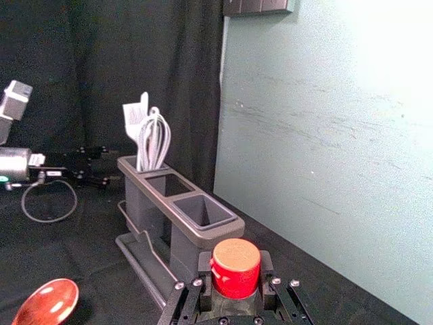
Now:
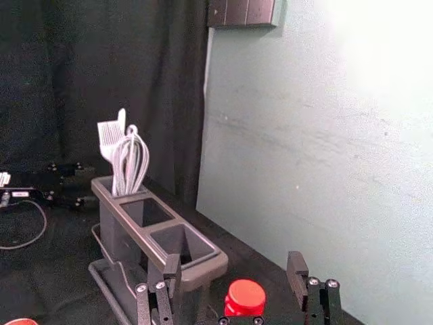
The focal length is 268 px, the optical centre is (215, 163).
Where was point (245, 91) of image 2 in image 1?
[260, 79]
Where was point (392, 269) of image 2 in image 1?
[408, 251]
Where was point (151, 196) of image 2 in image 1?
[173, 172]
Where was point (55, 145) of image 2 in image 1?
[80, 134]
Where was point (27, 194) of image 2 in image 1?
[59, 174]
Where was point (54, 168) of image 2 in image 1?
[82, 150]
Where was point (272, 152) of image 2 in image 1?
[287, 138]
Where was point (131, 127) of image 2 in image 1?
[153, 109]
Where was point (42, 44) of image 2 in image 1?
[67, 37]
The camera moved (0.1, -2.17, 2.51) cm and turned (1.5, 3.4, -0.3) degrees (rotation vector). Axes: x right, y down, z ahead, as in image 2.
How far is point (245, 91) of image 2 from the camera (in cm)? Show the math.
Match in image 1: (260, 79)
Lens distortion: small
With the camera's turn undone = (260, 79) rotated by (-1.5, -3.4, 0.3) degrees = (244, 87)
Disparity in y = 87 - 91 = -4 px, too small to triangulate
Estimated depth ~ 86.9 cm
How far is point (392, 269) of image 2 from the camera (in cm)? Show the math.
Match in image 1: (408, 251)
Lens distortion: small
With the camera's turn undone = (408, 251) rotated by (-1.5, -3.4, 0.3) degrees = (386, 256)
Disparity in y = 256 - 269 = -13 px
Pixels from centre = 256 - 163 = 93 px
Depth = (focal length * move down - pixels from centre * move ahead) / disparity = (268 * (-2.17) - 93 * 2.51) / (-13) = (-581.56 - 233.43) / (-13) = -814.99 / (-13) = 62.7 cm
